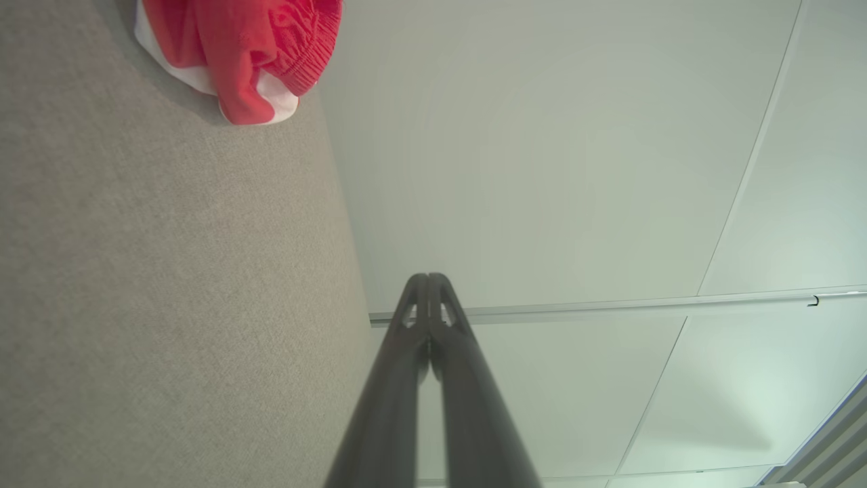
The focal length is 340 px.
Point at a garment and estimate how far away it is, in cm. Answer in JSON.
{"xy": [245, 48], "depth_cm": 14.3}
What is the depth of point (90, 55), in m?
0.12
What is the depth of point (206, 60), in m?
0.15
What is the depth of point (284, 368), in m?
0.26
